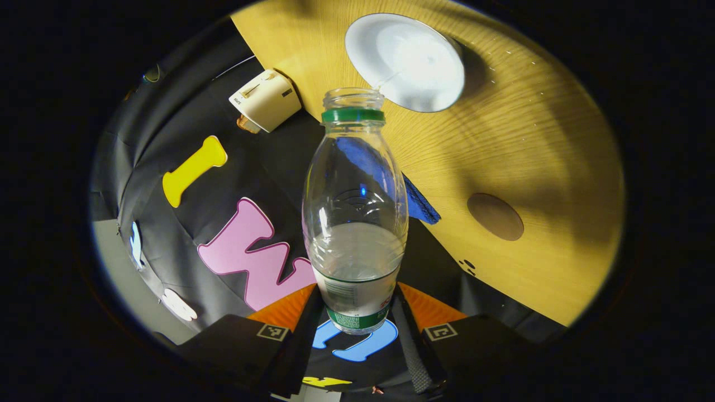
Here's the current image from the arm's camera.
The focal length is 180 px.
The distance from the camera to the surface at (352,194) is 7.5 cm.
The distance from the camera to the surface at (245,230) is 46.4 cm.
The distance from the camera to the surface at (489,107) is 8.7 cm.
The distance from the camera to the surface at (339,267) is 8.5 cm.
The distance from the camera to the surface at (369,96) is 7.0 cm.
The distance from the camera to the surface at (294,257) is 48.4 cm.
